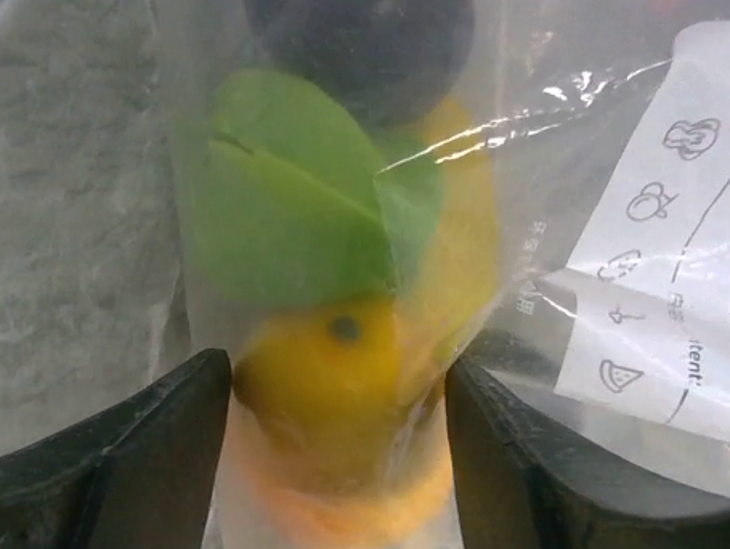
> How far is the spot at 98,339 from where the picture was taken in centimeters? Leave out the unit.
19.1
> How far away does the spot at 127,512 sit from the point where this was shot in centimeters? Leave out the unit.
8.6
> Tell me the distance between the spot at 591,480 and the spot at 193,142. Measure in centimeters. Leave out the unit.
16.3
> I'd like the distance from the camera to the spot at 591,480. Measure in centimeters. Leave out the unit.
7.4
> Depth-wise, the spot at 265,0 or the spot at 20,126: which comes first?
spot at 20,126
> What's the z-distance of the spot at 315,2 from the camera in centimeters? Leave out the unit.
21.1
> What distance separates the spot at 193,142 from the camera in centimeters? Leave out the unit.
19.9
